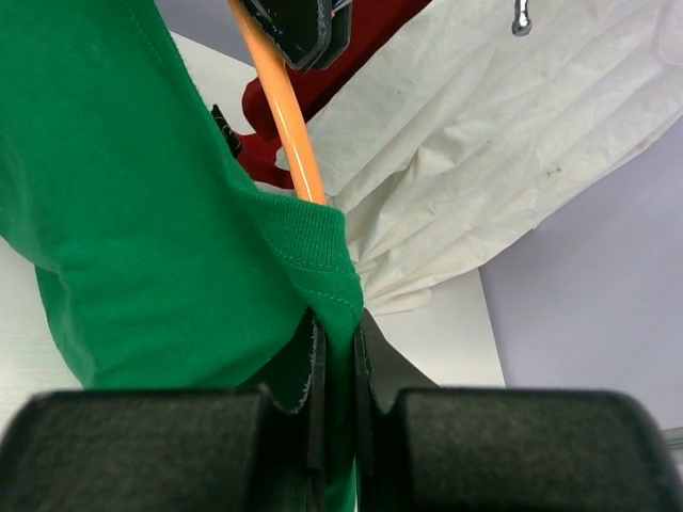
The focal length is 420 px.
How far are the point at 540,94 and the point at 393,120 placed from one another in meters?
0.136

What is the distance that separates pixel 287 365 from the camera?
0.300 ft

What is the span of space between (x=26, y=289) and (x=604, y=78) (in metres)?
0.523

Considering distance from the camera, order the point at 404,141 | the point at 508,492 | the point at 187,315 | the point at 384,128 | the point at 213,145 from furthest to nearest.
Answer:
the point at 404,141 > the point at 384,128 > the point at 187,315 > the point at 213,145 > the point at 508,492

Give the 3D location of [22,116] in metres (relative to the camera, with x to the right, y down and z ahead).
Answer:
(-0.119, -0.053, 0.153)

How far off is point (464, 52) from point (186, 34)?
0.500 meters

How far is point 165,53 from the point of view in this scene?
0.472 feet

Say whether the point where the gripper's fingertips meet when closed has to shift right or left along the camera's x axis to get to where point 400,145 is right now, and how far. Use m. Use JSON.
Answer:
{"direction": "right", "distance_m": 0.046}

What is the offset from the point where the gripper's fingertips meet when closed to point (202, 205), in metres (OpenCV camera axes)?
(-0.052, -0.040, 0.006)

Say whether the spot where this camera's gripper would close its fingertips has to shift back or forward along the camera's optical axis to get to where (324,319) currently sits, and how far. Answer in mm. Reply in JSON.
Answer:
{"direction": "back", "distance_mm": 33}

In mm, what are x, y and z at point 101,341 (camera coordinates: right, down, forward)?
(-100, 33, 170)

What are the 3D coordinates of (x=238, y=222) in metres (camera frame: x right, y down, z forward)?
(-0.039, -0.014, 0.150)

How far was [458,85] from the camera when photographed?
30.1 cm

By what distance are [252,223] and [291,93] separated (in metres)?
0.046

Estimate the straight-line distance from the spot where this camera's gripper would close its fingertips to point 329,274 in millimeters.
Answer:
37

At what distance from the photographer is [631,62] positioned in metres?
0.343

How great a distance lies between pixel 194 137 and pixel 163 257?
4.8 centimetres

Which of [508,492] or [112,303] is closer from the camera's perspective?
[508,492]

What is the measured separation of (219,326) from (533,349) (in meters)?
0.567

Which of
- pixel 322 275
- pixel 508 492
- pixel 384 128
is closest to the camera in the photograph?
pixel 508 492

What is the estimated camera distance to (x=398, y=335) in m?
0.562

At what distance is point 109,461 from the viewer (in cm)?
3.1

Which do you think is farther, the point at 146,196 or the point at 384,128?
the point at 384,128

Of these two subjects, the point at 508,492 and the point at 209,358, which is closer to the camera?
the point at 508,492

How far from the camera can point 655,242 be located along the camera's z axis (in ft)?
1.638

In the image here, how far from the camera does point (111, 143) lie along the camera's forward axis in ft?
0.516

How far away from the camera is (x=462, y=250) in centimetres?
52.9
